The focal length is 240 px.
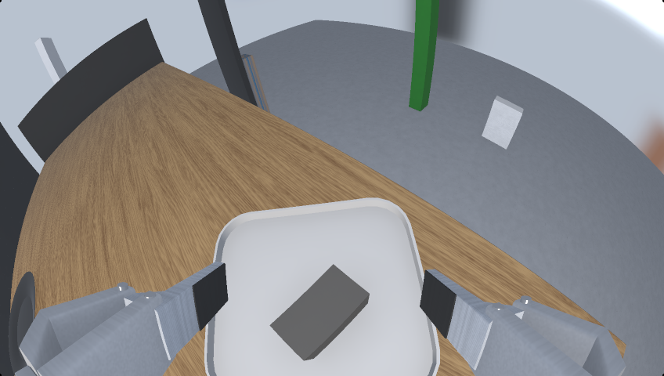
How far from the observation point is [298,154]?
296mm

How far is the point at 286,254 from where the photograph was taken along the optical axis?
0.209 metres

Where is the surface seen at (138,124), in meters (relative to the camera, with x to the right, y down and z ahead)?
(-0.504, -0.164, 0.455)

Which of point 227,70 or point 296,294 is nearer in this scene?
point 296,294

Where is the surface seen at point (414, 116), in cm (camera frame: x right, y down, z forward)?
(68.8, -59.6, 182.7)

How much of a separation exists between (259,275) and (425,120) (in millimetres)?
1900

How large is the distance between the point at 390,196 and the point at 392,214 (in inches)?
0.95

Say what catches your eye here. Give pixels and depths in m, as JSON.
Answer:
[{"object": "tray", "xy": [293, 262], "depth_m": 0.203}, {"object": "block", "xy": [321, 313], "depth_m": 0.140}]

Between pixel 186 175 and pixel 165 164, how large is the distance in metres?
0.073

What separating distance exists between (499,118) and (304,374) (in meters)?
1.898

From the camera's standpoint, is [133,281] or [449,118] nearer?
[133,281]

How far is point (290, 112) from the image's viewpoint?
203.6cm

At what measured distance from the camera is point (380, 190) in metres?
0.247

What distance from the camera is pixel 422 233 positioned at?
210 millimetres

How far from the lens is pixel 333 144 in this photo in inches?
66.64

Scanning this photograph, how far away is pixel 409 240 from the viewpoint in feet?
0.668

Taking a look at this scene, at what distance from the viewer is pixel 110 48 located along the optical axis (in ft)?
2.190

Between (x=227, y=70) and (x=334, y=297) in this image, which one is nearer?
(x=334, y=297)
